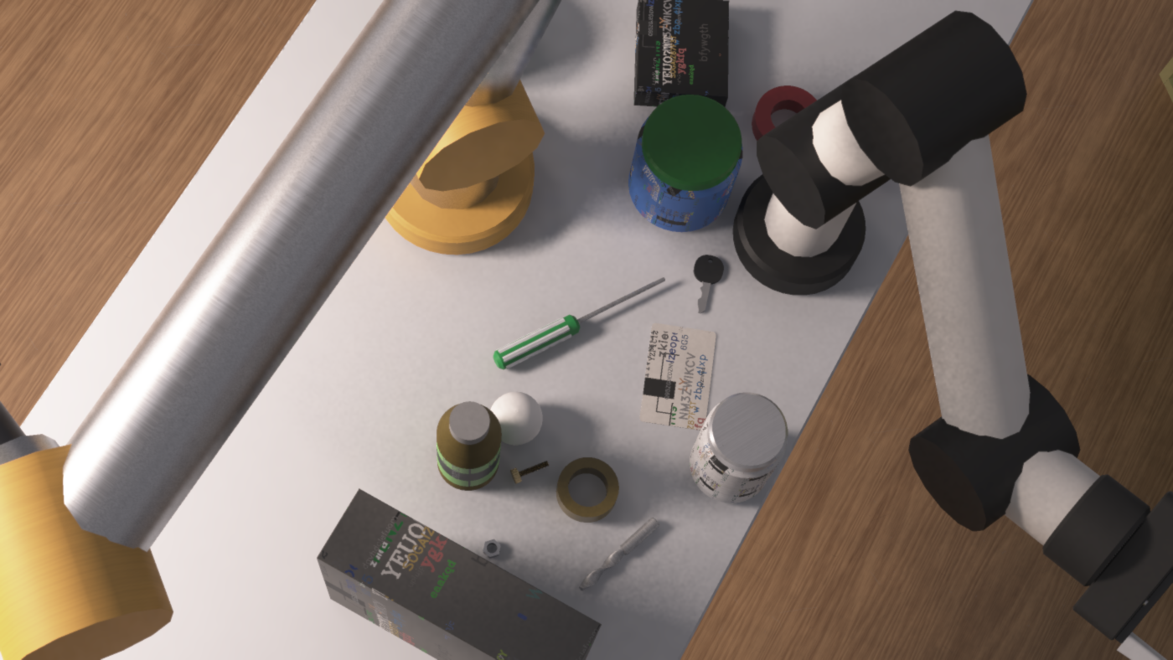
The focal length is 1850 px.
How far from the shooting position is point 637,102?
1.593 m

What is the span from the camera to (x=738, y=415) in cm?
140.2

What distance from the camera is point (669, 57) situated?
1.586 meters

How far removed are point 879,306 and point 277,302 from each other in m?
1.569

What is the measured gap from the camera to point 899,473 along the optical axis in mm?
2480

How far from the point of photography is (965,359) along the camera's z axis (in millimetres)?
1274

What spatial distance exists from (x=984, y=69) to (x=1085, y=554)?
347 mm

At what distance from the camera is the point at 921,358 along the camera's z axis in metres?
2.536

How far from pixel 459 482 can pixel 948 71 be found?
513mm

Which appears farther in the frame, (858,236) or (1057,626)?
(1057,626)

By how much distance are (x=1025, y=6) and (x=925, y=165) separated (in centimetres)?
52.8

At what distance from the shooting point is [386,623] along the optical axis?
4.604 ft

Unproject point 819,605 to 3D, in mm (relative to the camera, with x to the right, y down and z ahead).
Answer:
(304, 359, 2416)

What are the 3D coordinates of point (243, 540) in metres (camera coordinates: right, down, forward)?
(-0.270, 0.166, 1.455)

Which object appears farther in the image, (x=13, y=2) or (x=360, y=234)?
(x=13, y=2)

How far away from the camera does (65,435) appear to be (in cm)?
147.2

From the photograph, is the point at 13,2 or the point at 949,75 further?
the point at 13,2
